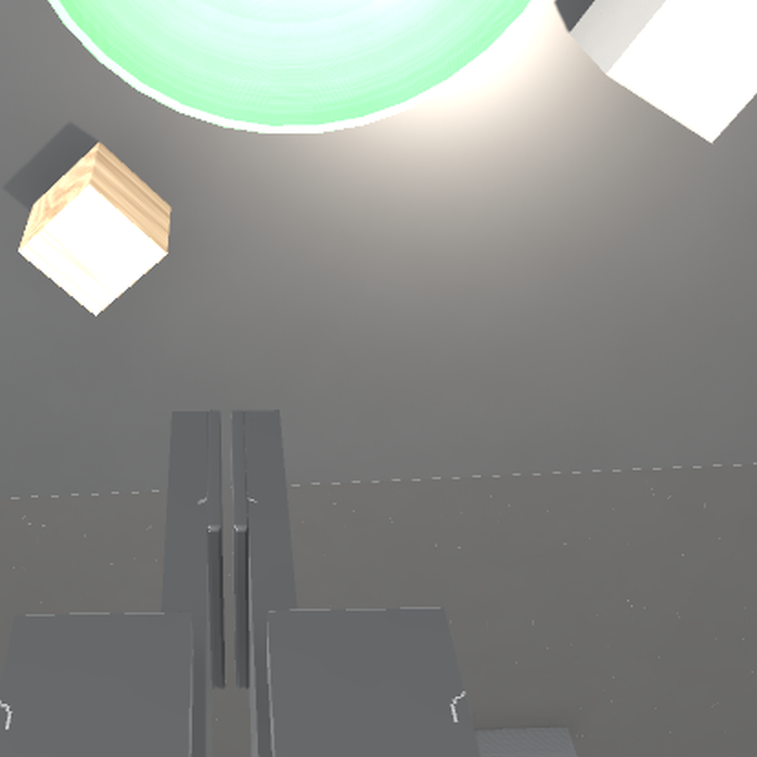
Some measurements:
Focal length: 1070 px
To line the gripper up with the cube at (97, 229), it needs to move 2 in to the left.
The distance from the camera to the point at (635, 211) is 18 in.
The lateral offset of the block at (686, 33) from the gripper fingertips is 6 in to the right.
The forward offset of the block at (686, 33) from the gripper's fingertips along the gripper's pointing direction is 10 in.
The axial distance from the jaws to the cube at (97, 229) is 11 in.
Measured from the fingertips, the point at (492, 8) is 12 in away.
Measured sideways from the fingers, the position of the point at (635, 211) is 7 in to the right.
